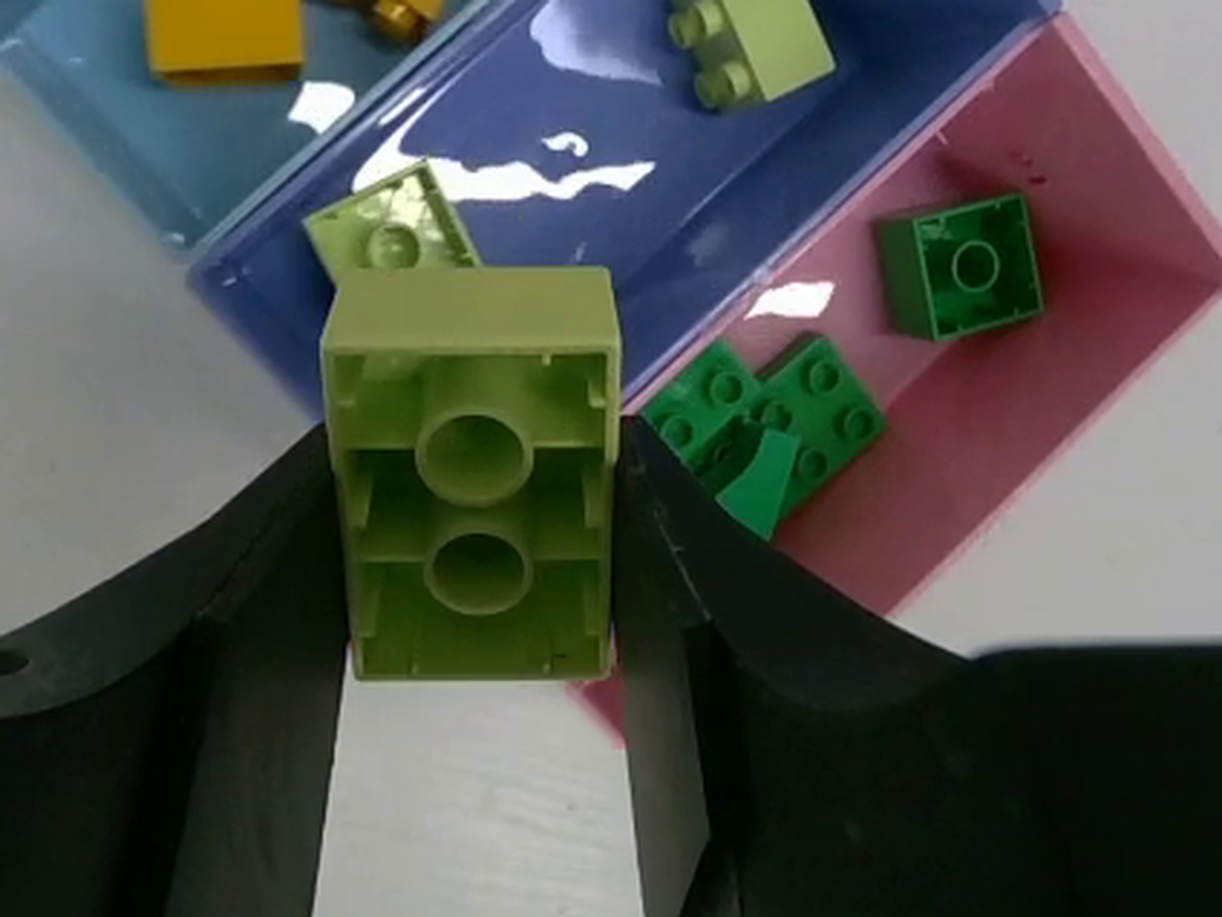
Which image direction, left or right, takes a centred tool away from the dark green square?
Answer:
Left
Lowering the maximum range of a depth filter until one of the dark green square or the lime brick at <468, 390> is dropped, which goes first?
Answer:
The dark green square
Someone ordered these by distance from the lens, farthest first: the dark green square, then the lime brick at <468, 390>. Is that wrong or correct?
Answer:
Correct
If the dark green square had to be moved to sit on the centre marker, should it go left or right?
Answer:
Left
